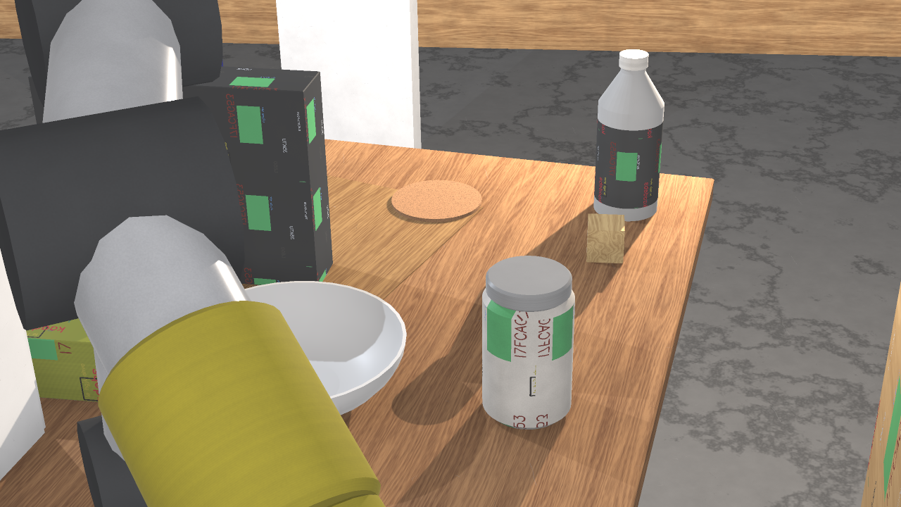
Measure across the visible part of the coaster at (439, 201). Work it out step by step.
True size ≈ 10.0 cm
Edges: (391, 201), (481, 201)
Size in pixels = 481 − 391 = 90 px
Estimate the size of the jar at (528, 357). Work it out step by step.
True size ≈ 14.0 cm
Edges: (528, 255), (528, 429)
Size in pixels = 429 − 255 = 174 px
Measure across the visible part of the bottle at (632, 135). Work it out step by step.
True size ≈ 6.8 cm
Edges: (597, 133), (661, 137)
Size in pixels = √((661 − 597)² + (137 − 133)²) = 64 px
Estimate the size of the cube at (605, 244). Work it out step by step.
True size ≈ 4.9 cm
Edges: (605, 262), (606, 214)
Size in pixels = √((606 − 605)² + (262 − 214)²) = 48 px
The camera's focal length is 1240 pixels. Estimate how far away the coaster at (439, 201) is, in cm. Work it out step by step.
Distance = focal length × true size / size in pixels = 1240 × 10.0 / 90 = 137.8 cm
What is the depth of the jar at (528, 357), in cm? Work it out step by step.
Distance = focal length × true size / size in pixels = 1240 × 14.0 / 174 = 99.8 cm
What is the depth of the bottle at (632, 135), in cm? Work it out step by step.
Distance = focal length × true size / size in pixels = 1240 × 6.8 / 64 = 131.8 cm
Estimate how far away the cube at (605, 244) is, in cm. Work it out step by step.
Distance = focal length × true size / size in pixels = 1240 × 4.9 / 48 = 126.6 cm
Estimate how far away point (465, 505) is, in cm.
93.1
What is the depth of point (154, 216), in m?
0.450
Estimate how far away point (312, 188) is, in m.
1.173
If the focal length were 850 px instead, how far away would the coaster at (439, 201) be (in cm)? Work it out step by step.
Distance = focal length × true size / size in pixels = 850 × 10.0 / 90 = 94.4 cm
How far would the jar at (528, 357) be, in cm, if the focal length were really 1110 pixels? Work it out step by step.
Distance = focal length × true size / size in pixels = 1110 × 14.0 / 174 = 89.3 cm
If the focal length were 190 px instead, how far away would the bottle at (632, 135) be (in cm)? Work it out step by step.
Distance = focal length × true size / size in pixels = 190 × 6.8 / 64 = 20.2 cm
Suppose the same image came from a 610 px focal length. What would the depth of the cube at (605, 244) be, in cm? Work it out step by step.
Distance = focal length × true size / size in pixels = 610 × 4.9 / 48 = 62.3 cm
